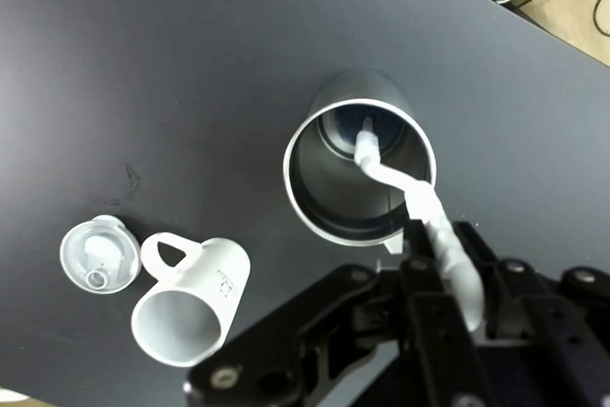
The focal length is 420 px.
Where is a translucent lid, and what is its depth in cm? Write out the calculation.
Location: (100, 249)
Endpoints: (76, 226), (125, 286)
Apparent span = sqrt((125 - 76)^2 + (286 - 226)^2) = 77 px
True span: about 8.6 cm
Depth = focal length * true span / apparent span = 420 * 8.6 / 77 = 46.9 cm
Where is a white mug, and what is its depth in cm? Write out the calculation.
Location: (185, 311)
Endpoints: (180, 367), (197, 243)
Apparent span = sqrt((197 - 180)^2 + (367 - 243)^2) = 125 px
True span: about 12.7 cm
Depth = focal length * true span / apparent span = 420 * 12.7 / 125 = 42.7 cm
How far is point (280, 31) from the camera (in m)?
0.420
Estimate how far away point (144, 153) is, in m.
0.460
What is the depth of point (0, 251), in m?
0.499
